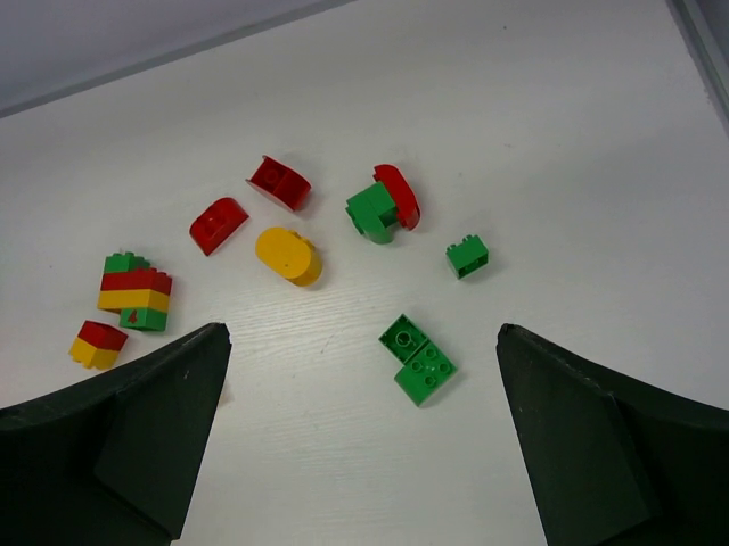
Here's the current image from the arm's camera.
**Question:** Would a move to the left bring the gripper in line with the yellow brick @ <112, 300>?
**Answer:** yes

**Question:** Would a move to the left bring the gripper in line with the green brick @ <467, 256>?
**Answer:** no

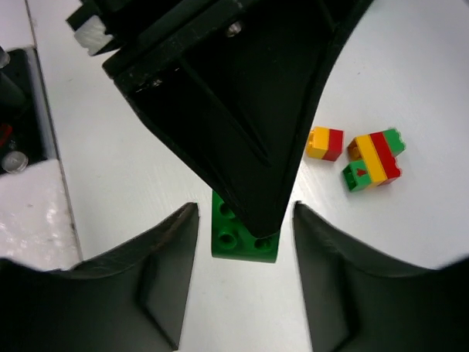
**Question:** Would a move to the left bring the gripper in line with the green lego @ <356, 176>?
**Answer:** no

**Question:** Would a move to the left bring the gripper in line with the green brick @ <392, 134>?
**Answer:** no

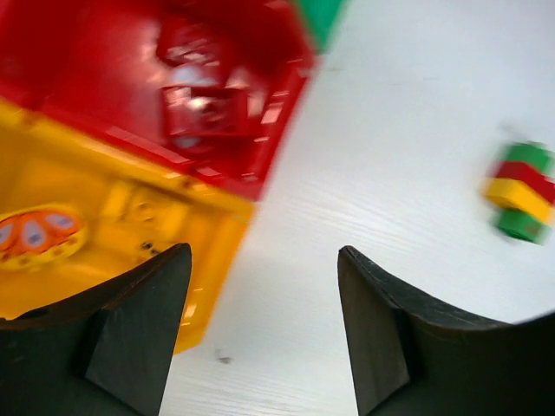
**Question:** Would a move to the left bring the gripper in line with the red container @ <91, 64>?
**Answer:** yes

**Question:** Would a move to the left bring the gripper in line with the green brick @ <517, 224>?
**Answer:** no

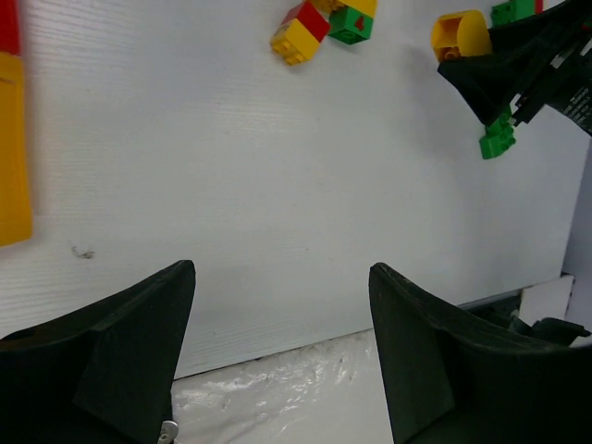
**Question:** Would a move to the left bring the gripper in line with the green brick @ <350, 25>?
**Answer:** no

